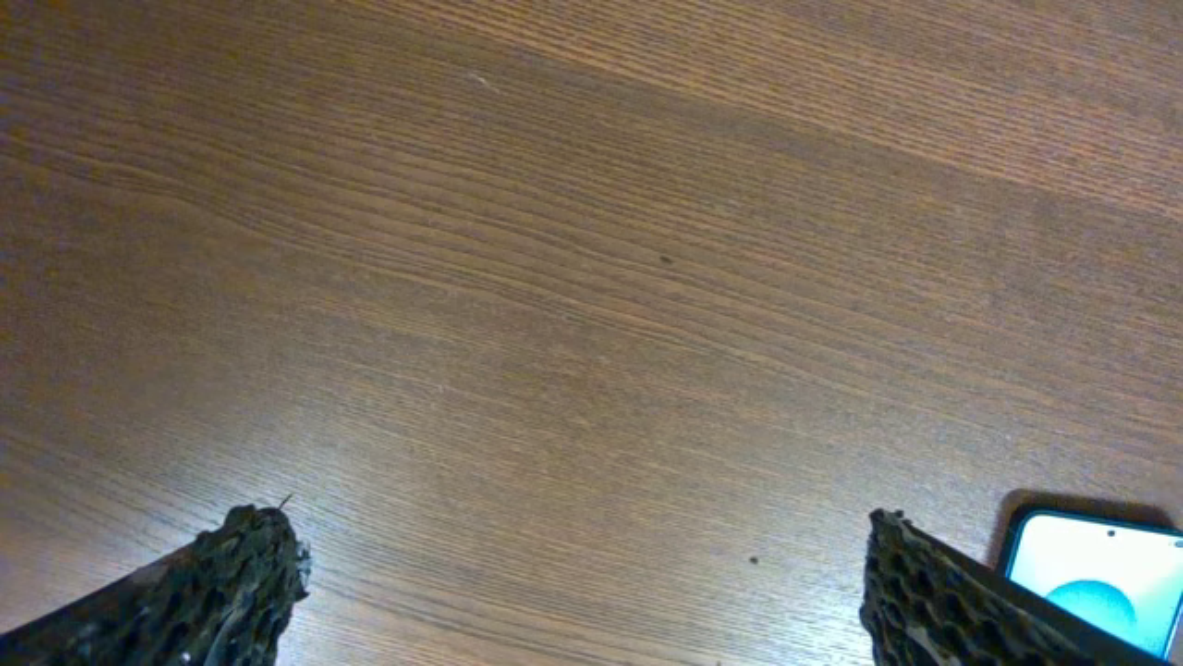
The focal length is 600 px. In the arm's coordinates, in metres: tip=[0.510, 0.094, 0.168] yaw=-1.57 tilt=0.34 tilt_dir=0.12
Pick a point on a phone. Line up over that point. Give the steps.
Phone: pixel (1095, 563)
Spot straight below the gripper: (608, 362)
Gap right in the picture ≈ 0.220 m
Gap up in the picture ≈ -0.087 m
Picture right, in the arm's axes = (cos(yaw), sin(yaw)) = (cos(-1.57), sin(-1.57)) = (0.001, -1.000)
Picture up, in the arm's axes = (-sin(yaw), cos(yaw)) = (1.000, 0.001)
Move = gap right * picture right + gap up * picture up = 0.220 * (0.001, -1.000) + (-0.087) * (1.000, 0.001) = (-0.087, -0.220) m
Goal = tip + move = (0.510, 0.094) + (-0.087, -0.220) = (0.423, -0.126) m
Length of the move = sqrt((-0.087)^2 + (-0.220)^2) = 0.237 m
Lined up before moving (within 0.02 m)? 0.237 >= 0.02, so no
